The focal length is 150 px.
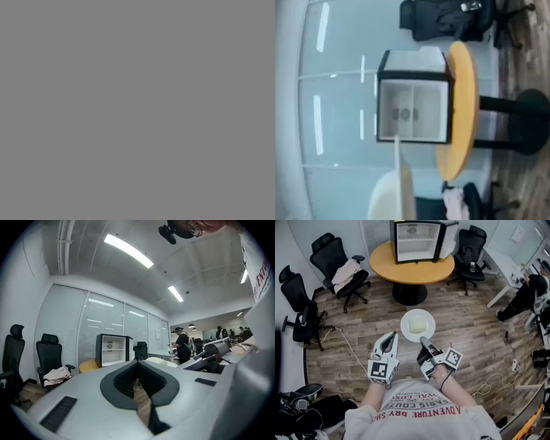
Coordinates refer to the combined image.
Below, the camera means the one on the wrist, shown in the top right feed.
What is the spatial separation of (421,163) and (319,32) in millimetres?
1935

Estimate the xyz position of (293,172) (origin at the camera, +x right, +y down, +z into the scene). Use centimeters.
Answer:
(-152.7, 68.8, 149.1)

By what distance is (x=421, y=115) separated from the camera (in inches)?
44.10

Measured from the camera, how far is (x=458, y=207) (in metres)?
1.144

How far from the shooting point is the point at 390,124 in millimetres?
1109

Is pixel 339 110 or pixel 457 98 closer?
pixel 457 98

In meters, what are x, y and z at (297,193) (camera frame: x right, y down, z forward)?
(-1.531, 0.986, 1.459)

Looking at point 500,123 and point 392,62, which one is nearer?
point 392,62

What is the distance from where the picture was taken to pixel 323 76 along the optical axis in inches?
63.39

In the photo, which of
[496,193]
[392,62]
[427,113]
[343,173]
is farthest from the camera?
[343,173]

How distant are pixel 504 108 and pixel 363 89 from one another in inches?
50.93

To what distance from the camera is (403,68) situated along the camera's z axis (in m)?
0.946

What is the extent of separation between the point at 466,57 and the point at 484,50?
1.163 m

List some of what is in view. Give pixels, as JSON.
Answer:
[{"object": "plate", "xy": [403, 193]}]

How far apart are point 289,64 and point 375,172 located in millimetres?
1703

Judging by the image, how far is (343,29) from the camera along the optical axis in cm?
166.1

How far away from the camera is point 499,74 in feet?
5.422

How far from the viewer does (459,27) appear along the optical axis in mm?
1242
